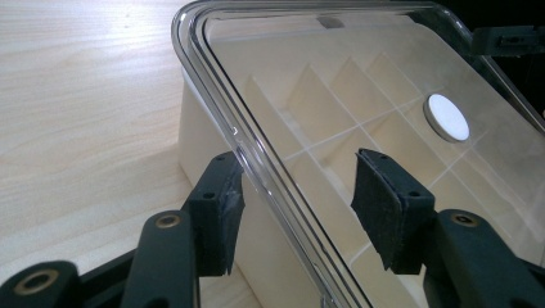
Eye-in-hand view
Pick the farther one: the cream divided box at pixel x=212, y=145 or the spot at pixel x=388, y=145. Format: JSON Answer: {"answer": "spot at pixel x=388, y=145"}
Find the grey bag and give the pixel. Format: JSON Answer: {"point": null}
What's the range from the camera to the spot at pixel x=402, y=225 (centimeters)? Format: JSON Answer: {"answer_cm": 7.2}
